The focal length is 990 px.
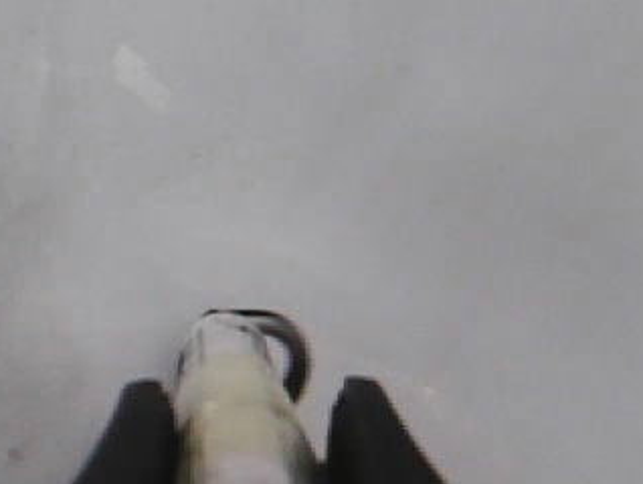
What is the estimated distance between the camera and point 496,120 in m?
0.18

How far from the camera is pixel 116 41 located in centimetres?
20.1

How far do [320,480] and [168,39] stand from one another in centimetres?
12.7

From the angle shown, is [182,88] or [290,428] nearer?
[290,428]

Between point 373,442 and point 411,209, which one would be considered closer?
point 373,442

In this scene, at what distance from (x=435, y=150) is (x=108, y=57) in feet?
0.23

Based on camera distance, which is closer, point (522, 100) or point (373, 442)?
point (373, 442)

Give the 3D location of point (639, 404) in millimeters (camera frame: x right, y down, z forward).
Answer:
(52, 26, 169)

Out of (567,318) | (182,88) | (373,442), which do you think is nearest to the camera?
(373,442)

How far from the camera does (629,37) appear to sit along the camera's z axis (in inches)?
6.92

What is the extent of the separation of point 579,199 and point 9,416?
0.385 feet

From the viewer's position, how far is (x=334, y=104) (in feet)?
0.62

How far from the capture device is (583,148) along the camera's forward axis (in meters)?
0.18

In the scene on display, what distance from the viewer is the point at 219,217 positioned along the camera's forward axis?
19.1cm

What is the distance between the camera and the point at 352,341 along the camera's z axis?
0.18m

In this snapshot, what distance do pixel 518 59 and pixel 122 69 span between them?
0.08 m

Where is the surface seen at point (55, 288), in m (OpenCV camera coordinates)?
(-0.054, 0.010, 0.198)

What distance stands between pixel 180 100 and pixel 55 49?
3.2cm

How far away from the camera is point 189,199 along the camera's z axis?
193 millimetres

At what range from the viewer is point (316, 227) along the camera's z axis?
0.610 feet

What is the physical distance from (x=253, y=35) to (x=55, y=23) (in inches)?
1.78

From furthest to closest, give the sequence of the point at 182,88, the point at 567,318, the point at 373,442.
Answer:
the point at 182,88
the point at 567,318
the point at 373,442

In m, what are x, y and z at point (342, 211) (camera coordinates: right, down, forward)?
(0.004, -0.006, 0.185)
